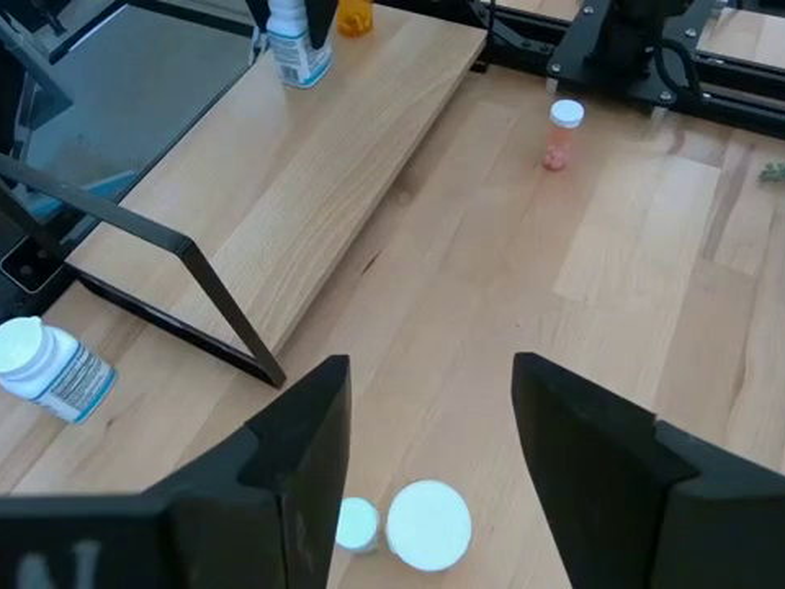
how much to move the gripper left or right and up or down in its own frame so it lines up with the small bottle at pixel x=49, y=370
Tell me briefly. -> Go 236 mm left and 117 mm down.
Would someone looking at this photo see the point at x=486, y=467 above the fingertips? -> No.
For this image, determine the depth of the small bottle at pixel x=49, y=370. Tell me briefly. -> It's roughly 350 mm from the lens.
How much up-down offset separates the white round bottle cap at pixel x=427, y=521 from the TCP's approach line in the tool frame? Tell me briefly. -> Roughly 159 mm down.
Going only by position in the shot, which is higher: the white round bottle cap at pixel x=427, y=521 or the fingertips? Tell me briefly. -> The fingertips are higher in the shot.
